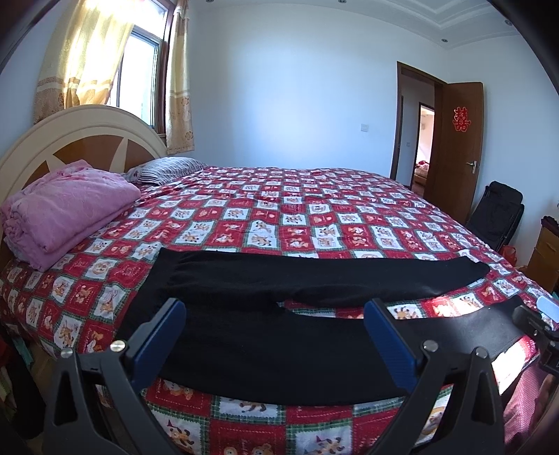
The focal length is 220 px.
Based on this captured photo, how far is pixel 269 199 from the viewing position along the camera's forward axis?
32.58 inches

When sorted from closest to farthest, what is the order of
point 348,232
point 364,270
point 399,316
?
point 399,316, point 364,270, point 348,232

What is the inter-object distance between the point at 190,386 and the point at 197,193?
0.843 meters

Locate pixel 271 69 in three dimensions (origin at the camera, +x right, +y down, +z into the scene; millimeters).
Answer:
(-8, -1918, 1867)

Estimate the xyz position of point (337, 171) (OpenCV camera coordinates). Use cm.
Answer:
(49.9, -51.2, 153.4)

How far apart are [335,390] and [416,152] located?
193.58 inches

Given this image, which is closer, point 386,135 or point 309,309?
point 309,309

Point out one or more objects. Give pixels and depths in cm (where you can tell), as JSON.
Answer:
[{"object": "headboard", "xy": [87, 130]}, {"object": "wide bed", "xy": [349, 217], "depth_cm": 70.2}]

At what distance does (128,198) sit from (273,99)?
6.675 ft

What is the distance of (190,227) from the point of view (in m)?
0.617

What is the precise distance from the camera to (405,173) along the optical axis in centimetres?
378.0

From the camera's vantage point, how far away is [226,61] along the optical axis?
1.797 meters

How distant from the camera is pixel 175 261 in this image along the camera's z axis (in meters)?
0.415

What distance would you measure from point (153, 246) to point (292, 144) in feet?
7.215

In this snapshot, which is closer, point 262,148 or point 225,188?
point 225,188

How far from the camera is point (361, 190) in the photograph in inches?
41.29

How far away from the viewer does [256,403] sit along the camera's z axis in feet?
0.695

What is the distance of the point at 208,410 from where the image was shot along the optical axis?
198 millimetres
